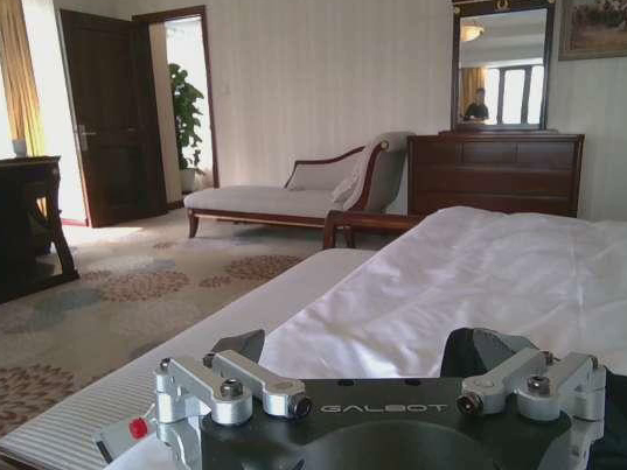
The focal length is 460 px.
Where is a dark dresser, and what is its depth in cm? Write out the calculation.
Pixel: (502, 172)
Endpoints: (408, 171), (579, 174)
Apparent span = sqrt((579 - 408)**2 + (174 - 171)**2) = 171 px
Physical span ~ 111.1 cm
Depth = focal length * physical span / apparent span = 460 * 111.1 / 171 = 298.9 cm
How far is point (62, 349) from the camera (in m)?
2.022
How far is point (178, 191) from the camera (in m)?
5.169
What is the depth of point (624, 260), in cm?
110.9
